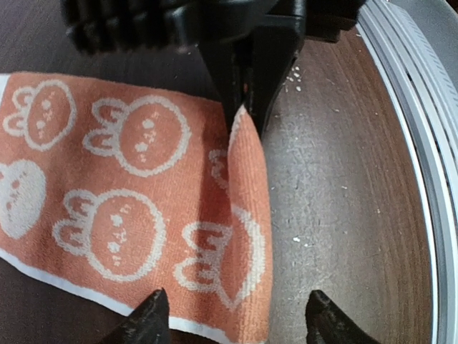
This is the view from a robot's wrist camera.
Query: Tell me the sideways distance I'd have to cover to line up with the towel at x=131, y=195.
Result: Just about 0.058 metres left.
Query: In the wrist-mounted camera's frame, is an up or a down shift needed to point at the towel at x=131, y=195?
Result: Needs to go up.
